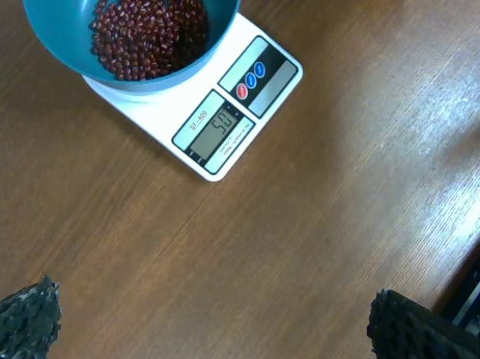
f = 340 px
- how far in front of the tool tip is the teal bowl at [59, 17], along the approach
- Approximately 246mm
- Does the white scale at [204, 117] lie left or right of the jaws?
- Left
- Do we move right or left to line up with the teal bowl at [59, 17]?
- Left
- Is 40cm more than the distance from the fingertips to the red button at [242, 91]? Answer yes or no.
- Yes
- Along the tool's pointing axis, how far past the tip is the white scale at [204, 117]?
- Approximately 256mm
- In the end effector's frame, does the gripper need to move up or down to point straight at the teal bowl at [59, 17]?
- Up
